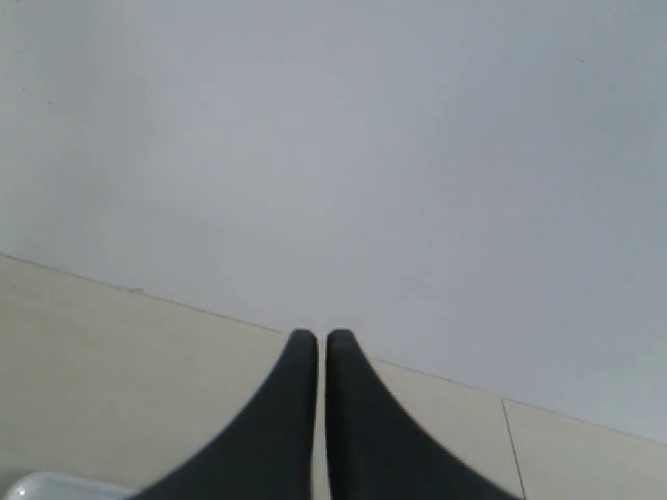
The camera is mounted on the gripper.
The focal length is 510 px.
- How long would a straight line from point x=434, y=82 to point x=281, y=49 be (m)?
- 0.154 m
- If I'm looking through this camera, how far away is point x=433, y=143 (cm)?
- 55.2 cm
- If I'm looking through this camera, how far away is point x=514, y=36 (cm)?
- 46.7 cm
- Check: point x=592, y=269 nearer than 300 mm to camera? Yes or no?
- no
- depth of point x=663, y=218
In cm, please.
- 57.1 cm
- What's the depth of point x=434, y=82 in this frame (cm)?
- 51.0 cm
